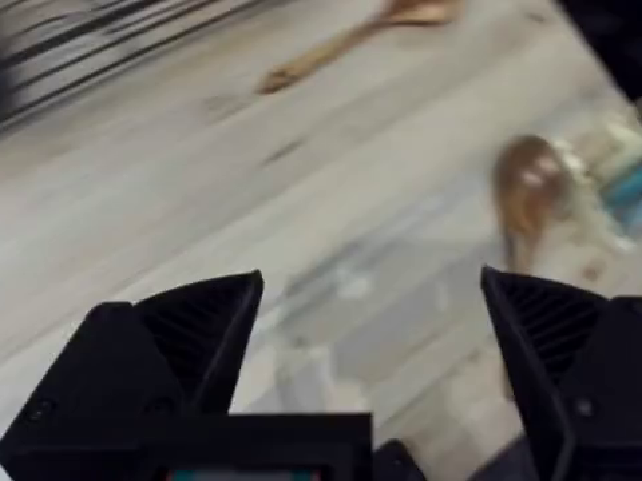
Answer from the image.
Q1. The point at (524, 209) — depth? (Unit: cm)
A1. ~44.7 centimetres

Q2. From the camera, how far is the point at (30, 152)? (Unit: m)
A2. ~0.467 metres

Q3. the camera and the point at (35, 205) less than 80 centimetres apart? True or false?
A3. True

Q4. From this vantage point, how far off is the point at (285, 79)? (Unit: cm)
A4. ~48.1 centimetres

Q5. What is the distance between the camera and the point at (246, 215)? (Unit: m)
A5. ~0.461 metres

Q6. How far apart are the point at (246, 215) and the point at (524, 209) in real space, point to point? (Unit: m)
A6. ~0.261 metres

